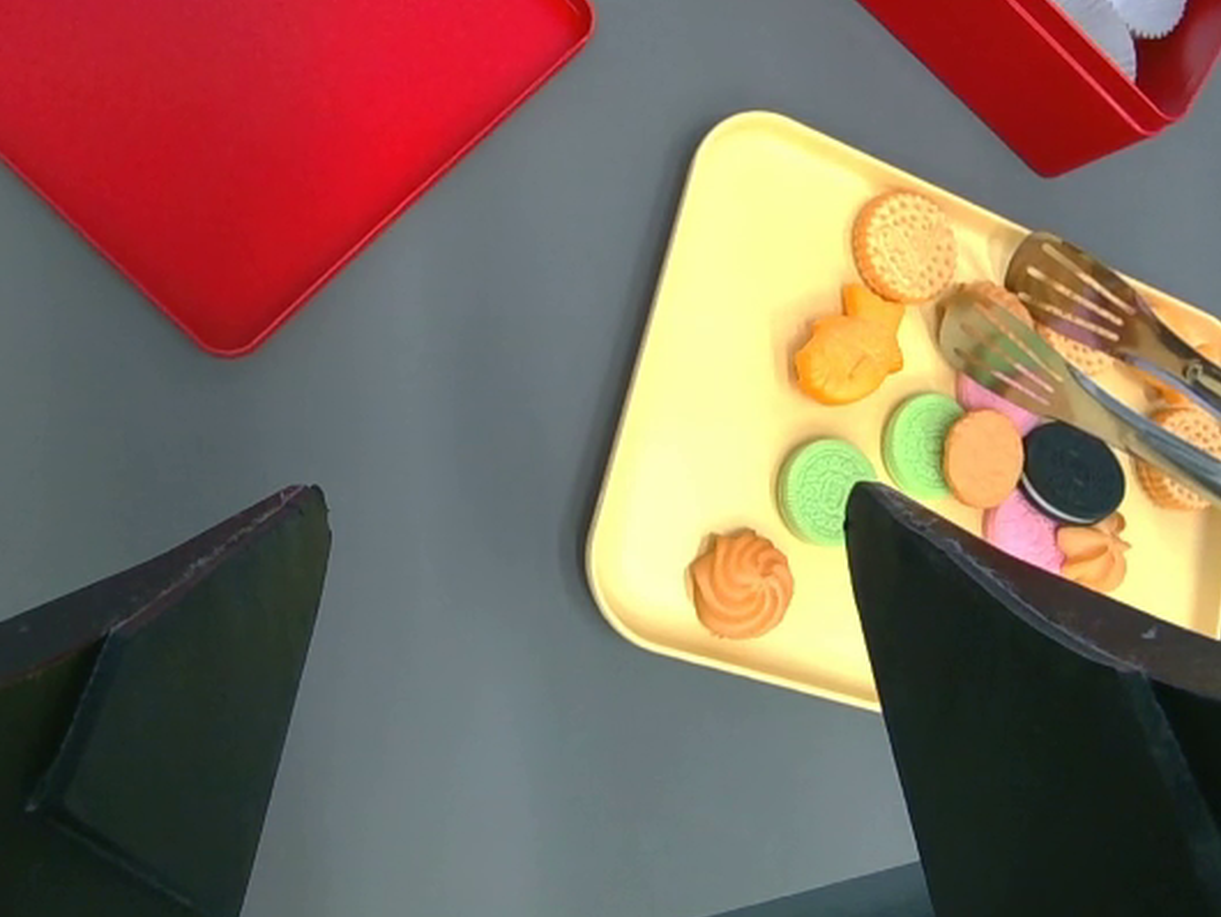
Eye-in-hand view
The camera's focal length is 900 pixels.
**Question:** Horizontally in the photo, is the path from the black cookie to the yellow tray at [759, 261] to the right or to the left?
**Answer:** left

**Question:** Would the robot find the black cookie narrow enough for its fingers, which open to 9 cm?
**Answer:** yep

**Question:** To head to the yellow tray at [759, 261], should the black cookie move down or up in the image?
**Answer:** up

